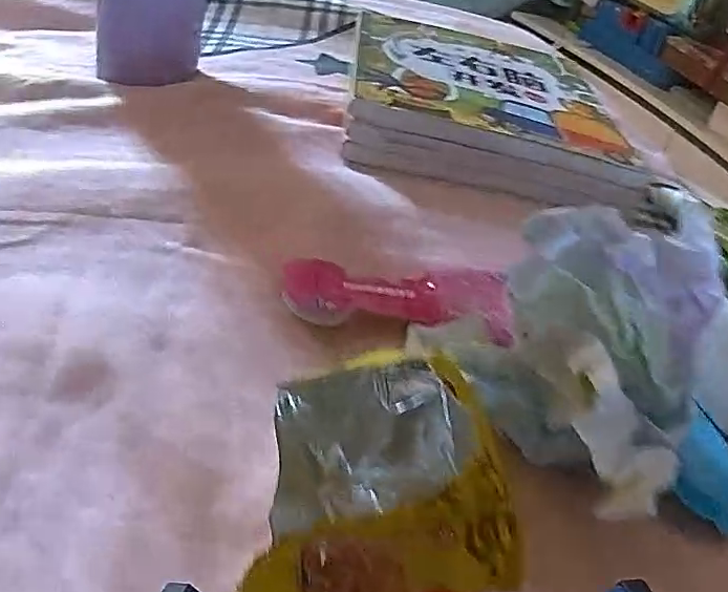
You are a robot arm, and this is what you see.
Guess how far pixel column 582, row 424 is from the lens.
14.7 cm or so.
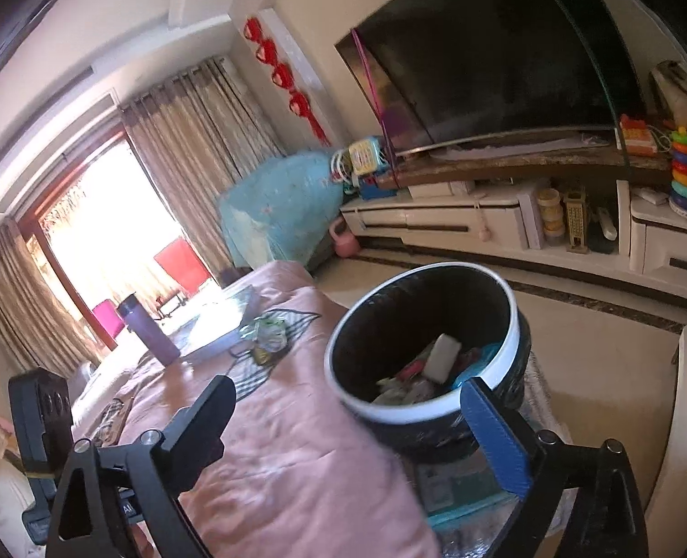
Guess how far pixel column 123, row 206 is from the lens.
231.1 cm or so.
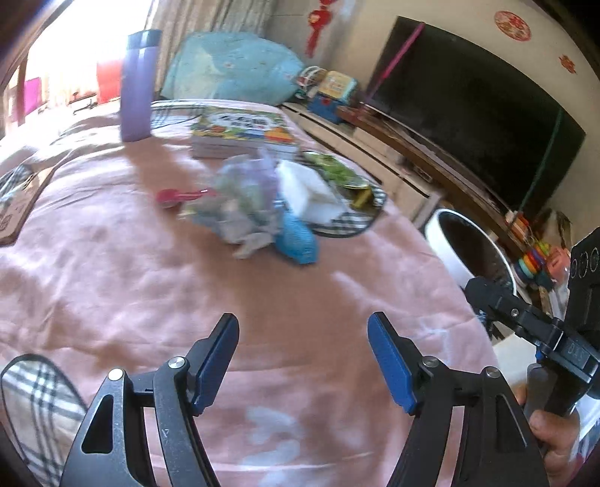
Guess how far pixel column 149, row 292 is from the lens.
14.5 cm or so.
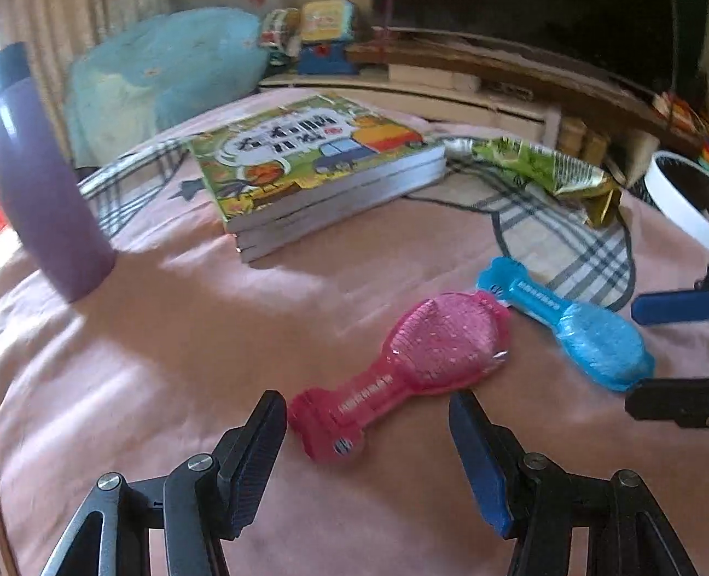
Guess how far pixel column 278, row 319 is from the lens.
14.5 cm or so.
